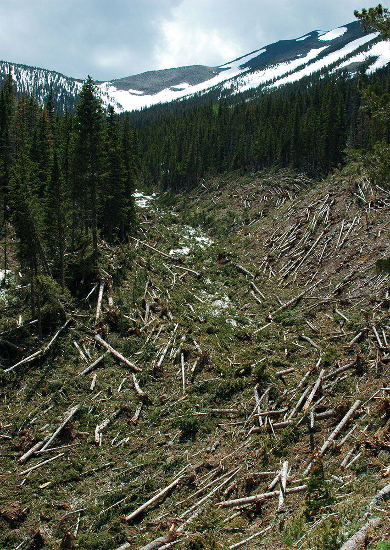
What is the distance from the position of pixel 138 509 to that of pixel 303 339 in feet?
35.8

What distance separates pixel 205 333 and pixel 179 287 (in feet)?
22.6

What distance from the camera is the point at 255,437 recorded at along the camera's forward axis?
10078mm

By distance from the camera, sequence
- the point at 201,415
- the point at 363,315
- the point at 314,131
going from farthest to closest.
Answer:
the point at 314,131
the point at 363,315
the point at 201,415

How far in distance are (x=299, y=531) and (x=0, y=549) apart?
7431 mm

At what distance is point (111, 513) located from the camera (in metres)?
8.50

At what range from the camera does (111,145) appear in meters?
31.1

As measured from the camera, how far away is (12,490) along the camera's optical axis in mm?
9656

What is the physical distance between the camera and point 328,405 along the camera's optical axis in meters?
10.1

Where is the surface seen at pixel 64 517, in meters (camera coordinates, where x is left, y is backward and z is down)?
(3.63, -8.69, 6.74)

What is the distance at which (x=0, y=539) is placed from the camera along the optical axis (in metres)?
8.18

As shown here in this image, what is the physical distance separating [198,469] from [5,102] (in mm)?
46803

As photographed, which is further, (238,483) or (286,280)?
(286,280)

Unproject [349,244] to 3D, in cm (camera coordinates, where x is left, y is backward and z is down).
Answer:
(-1150, -2331, -231)

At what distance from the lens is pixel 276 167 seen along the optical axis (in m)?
61.9

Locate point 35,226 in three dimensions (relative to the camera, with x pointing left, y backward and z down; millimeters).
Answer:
(8673, -16984, -2626)

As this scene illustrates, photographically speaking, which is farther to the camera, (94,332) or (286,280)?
(286,280)

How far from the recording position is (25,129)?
4803 centimetres

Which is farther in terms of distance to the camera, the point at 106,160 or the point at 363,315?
the point at 106,160

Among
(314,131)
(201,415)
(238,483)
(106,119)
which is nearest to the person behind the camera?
(238,483)

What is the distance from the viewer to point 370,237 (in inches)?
870

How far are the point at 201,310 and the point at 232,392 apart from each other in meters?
8.75

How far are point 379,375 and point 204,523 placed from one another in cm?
743
